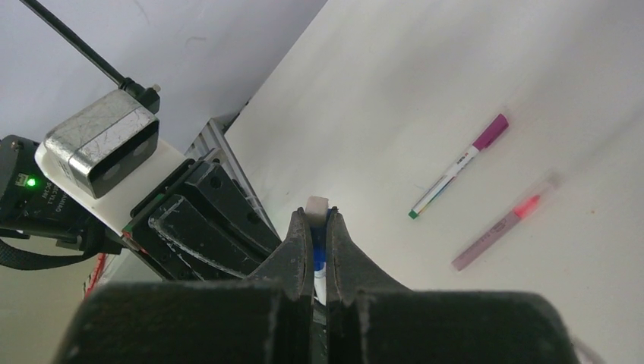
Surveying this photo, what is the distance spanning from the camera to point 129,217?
0.177m

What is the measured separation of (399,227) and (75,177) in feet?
0.999

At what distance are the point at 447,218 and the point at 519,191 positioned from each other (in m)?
0.072

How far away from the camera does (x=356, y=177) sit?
0.428m

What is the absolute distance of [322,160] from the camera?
474mm

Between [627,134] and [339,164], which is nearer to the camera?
[627,134]

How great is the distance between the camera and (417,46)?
431mm

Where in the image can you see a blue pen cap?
(319, 254)

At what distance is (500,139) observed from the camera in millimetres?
334

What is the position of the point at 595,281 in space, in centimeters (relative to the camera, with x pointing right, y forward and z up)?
(21.6, 25.9, -8.0)

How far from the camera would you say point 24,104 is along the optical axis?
51.8cm

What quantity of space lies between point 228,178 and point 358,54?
364 millimetres

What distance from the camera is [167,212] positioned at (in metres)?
0.172

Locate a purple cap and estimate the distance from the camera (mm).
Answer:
[491, 132], 334 mm

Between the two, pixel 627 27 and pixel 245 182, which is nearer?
pixel 627 27

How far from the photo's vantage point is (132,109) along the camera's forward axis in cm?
15.4

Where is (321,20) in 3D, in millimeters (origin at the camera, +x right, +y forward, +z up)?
(-6, 571, 284)

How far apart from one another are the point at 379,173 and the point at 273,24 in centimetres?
39.5

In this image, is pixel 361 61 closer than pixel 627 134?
No
